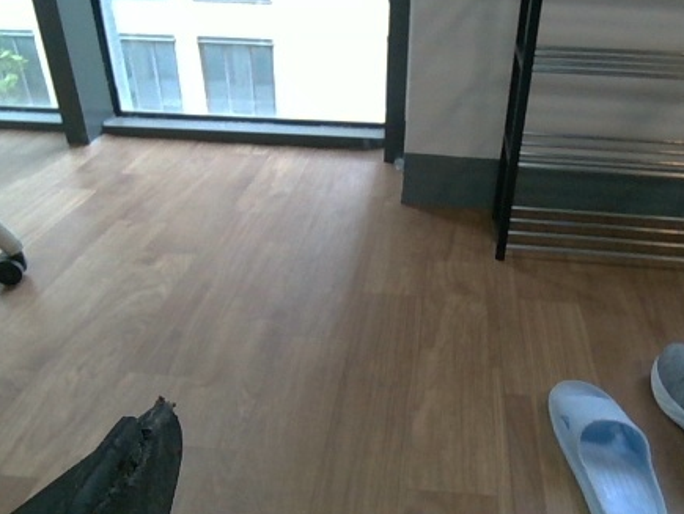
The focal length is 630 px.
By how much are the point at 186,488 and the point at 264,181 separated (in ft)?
2.931

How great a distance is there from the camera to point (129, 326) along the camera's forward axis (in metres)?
0.986

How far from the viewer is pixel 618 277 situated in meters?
1.077

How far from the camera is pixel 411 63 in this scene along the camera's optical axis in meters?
1.248

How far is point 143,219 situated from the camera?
132.7cm

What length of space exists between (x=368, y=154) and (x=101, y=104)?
754mm

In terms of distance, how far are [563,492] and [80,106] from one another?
5.005 ft

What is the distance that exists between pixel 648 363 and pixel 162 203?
1.018 meters

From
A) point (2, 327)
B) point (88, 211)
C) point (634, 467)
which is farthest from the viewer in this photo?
point (88, 211)

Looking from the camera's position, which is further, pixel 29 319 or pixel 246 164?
pixel 246 164

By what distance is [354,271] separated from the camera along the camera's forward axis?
1.123 meters

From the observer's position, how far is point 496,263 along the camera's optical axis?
1134mm

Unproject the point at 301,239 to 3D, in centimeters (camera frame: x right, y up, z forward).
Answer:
(-7.8, 3.2, 123.2)

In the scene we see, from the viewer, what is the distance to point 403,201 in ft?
4.517

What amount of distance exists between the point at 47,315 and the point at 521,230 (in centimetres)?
86.3

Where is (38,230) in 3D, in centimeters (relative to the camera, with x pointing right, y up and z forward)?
(-60.7, 5.2, 129.0)

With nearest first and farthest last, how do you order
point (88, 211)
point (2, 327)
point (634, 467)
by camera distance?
1. point (634, 467)
2. point (2, 327)
3. point (88, 211)

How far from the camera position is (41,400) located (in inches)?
33.08

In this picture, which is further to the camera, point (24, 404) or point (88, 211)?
point (88, 211)

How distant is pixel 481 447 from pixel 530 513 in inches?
4.10

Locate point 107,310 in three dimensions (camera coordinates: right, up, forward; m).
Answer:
(-0.377, -0.087, 1.028)

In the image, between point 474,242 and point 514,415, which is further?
point 474,242

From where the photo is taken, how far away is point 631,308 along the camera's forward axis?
3.265 feet
